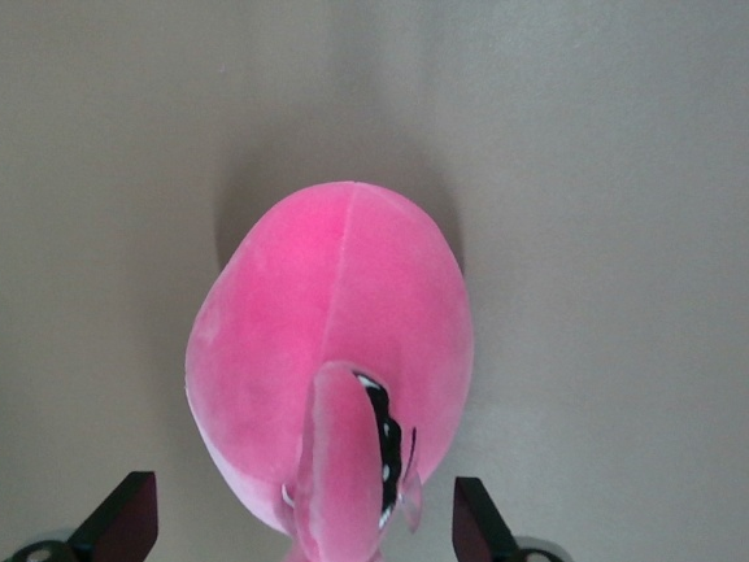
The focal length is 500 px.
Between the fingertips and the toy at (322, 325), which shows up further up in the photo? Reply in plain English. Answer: In the photo, the toy at (322, 325) appears further up.
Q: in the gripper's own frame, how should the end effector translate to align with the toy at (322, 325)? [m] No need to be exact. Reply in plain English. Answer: The sideways and vertical offset from the gripper's axis to the toy at (322, 325) is 0.00 m right and 0.06 m up.
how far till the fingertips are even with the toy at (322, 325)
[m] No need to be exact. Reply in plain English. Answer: The forward offset of the toy at (322, 325) from the gripper's fingertips along the gripper's axis is 0.03 m.
